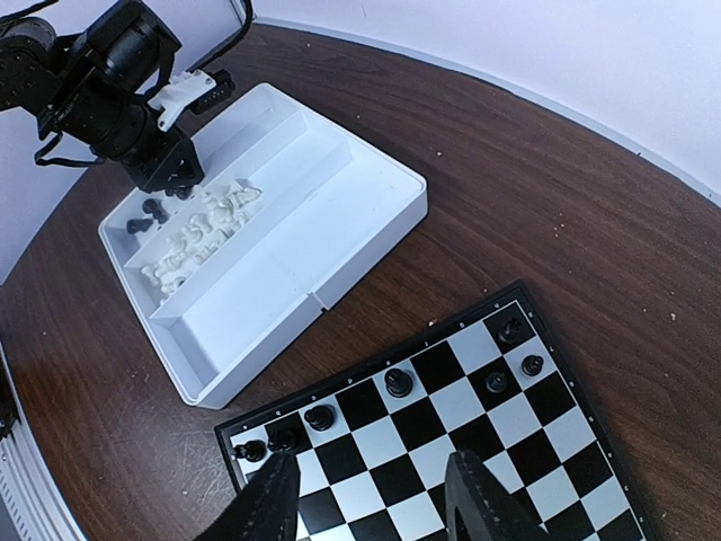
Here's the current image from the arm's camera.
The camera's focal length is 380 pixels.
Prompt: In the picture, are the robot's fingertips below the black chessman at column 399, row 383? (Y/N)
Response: Y.

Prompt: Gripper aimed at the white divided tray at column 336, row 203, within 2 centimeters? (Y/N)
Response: N.

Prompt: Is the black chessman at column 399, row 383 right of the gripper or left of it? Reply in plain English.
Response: Relative to my fingers, the black chessman at column 399, row 383 is on my right.

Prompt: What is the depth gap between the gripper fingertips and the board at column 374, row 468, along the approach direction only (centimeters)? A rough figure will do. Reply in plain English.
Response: The approach depth from the fingertips to the board at column 374, row 468 is about 11 centimeters.

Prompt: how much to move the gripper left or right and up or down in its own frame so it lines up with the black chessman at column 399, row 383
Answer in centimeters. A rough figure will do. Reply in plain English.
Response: The sideways and vertical offset from the gripper's axis to the black chessman at column 399, row 383 is 2 centimeters right and 10 centimeters down.

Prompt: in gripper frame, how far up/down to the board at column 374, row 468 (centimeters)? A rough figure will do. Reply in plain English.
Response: The TCP, moving up or down in the gripper's own frame to center on the board at column 374, row 468, needs to go 15 centimeters down.

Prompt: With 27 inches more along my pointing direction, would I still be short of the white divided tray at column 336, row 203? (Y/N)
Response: N.

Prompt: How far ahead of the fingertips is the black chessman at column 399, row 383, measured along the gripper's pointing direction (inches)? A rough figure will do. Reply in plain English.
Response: The approach depth from the fingertips to the black chessman at column 399, row 383 is about 6 inches.

